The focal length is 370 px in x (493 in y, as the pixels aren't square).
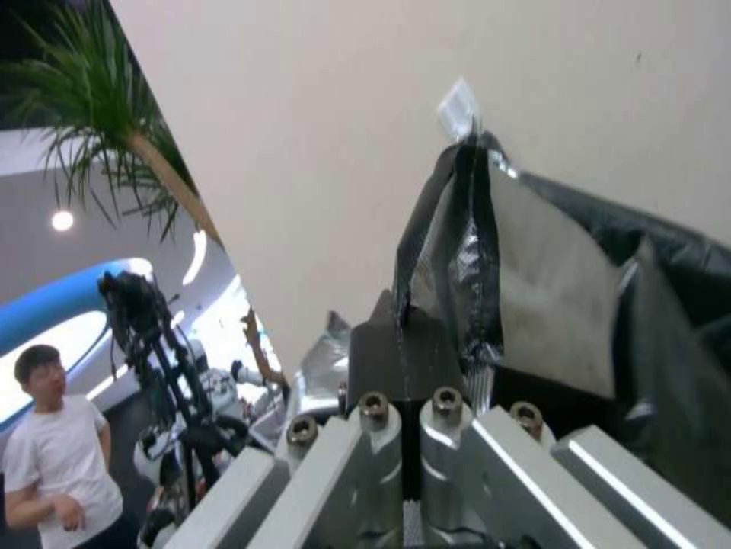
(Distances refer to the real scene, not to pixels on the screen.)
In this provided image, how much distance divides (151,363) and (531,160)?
1.10 meters

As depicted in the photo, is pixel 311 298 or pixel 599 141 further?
pixel 311 298

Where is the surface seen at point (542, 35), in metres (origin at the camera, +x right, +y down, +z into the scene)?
(0.194, -0.197, 0.397)

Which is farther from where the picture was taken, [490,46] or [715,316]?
[490,46]

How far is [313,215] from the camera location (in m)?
0.67

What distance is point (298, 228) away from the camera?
2.319 ft

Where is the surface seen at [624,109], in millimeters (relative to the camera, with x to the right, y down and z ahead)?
(266, -129, 373)

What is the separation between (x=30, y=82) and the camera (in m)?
1.18

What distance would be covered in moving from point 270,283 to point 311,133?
10.98 inches

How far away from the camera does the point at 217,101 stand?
766 mm

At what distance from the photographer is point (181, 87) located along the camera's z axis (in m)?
0.83

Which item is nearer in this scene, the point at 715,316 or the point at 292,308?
the point at 715,316

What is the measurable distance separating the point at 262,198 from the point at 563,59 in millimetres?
557

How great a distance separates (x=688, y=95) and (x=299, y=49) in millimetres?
506

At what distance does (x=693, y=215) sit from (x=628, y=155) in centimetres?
7.3

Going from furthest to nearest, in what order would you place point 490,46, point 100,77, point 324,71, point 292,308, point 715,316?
point 100,77
point 292,308
point 324,71
point 490,46
point 715,316

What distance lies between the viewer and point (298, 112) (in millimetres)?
636

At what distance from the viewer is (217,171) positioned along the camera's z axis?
827 millimetres

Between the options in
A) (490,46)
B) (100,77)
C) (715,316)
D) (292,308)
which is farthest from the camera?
(100,77)

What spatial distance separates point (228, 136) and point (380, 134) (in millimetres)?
386

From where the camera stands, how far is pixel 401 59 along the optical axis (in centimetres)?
49.6

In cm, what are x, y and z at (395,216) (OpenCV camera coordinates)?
(4.8, -6.9, 56.1)

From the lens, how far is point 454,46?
1.481 ft
